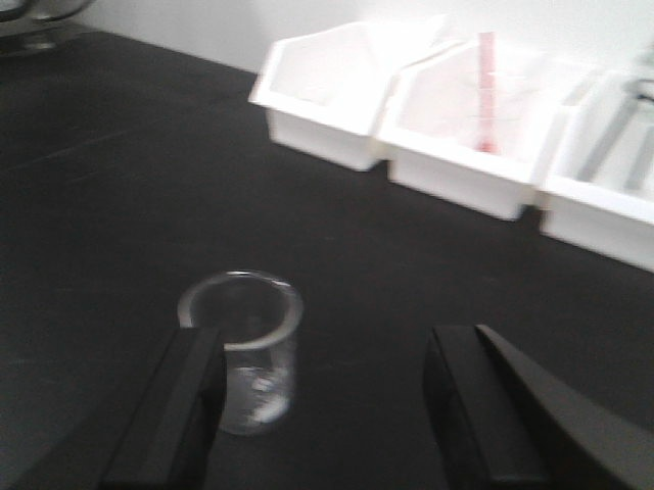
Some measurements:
Question: What's the depth of point column 137, row 301 in this frame, in cm?
Answer: I'd say 36.2 centimetres.

Question: What is the depth value of point column 341, row 443, in cm?
Answer: 28.5 centimetres from the camera.

Question: Could you estimate how far point column 9, row 453 is from the camera, in cm?
Answer: Around 26.0 centimetres.

Question: whether point column 178, row 280 is farther from the viewer than point column 455, row 414
(yes/no)
Answer: yes

Question: Estimate how far point column 137, row 301 lies from point column 455, row 414 in the physical scene. (Unit: cm)
Answer: Roughly 31.6 centimetres.

Question: Looking at this photo, what's the depth of point column 31, row 71, in cm?
Answer: 75.7 centimetres.

Question: What depth would a depth sensor at the camera report for point column 533, row 311, in cm?
Answer: I'd estimate 37.7 centimetres.

